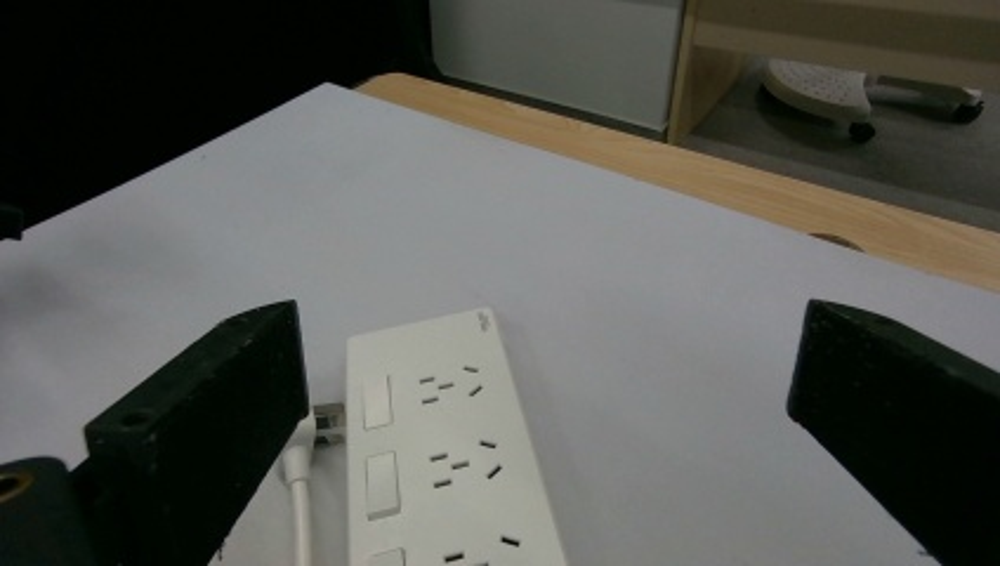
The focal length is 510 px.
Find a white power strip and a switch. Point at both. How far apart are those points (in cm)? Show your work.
White power strip: at (446, 501), depth ≈ 21.8 cm
Switch: at (383, 477), depth ≈ 22.6 cm
Gap across the image ≈ 3.0 cm
Depth gap = 22.6 − 21.8 = 0.8 cm
Total distance = √(gap across the image² + depth gap²) = √(3.0² + 0.8²) = 3.1 cm
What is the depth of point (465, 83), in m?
1.69
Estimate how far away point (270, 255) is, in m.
0.38
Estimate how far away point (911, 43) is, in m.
1.07
